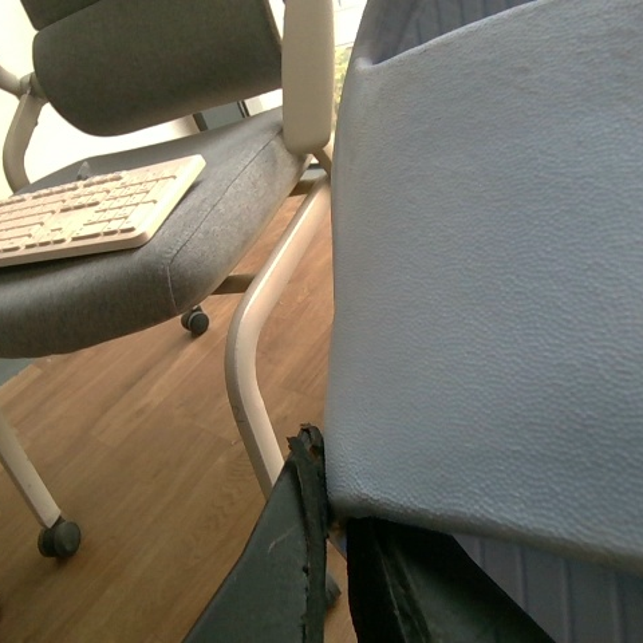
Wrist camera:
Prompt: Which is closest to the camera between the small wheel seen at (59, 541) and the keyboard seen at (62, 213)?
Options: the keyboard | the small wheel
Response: the keyboard

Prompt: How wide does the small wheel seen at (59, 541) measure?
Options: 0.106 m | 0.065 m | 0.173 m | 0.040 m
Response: 0.065 m

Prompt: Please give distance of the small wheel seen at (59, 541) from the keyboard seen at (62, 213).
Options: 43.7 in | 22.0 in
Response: 22.0 in

